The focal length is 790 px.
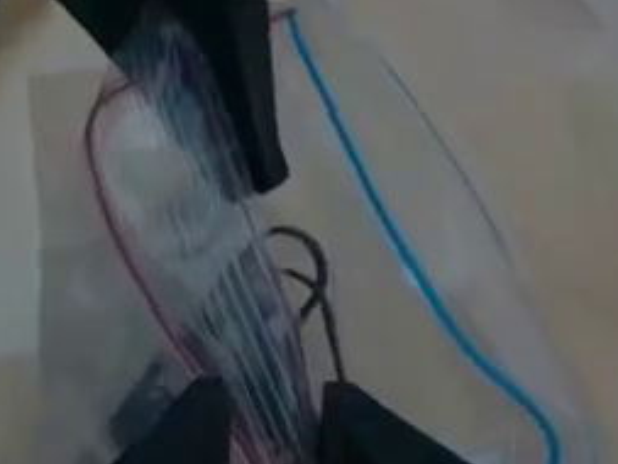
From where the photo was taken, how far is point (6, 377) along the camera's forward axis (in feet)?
0.830

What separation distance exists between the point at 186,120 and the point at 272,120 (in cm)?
1.9

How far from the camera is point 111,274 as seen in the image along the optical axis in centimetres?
28.2

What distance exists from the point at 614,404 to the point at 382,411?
0.655ft

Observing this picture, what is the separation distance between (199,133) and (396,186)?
0.614ft

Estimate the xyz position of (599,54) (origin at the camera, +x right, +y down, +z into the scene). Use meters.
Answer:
(0.124, -0.076, 0.372)

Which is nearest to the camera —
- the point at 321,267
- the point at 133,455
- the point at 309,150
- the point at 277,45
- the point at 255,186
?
the point at 133,455

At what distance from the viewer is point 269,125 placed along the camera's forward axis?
0.148 m

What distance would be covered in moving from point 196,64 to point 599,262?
8.23 inches

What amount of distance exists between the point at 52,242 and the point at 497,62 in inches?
8.12

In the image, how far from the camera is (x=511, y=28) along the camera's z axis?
37.8 cm

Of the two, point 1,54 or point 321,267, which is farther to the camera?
point 1,54

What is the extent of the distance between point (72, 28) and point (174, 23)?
24.6 cm

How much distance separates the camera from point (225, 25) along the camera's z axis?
0.448 feet

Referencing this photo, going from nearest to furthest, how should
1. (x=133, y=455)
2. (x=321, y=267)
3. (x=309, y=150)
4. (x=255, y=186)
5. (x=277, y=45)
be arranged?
(x=133, y=455)
(x=255, y=186)
(x=321, y=267)
(x=309, y=150)
(x=277, y=45)

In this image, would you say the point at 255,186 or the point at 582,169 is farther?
the point at 582,169

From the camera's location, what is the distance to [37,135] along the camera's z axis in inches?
12.57

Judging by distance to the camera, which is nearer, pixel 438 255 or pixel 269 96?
pixel 269 96

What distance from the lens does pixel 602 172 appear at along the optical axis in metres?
0.330

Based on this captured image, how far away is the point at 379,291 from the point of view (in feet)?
0.943

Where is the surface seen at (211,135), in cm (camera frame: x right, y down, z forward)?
(-1.7, -1.7, 13.8)

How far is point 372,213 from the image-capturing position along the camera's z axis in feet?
1.011

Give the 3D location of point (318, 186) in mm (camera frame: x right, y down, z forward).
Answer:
(3, -17, 314)
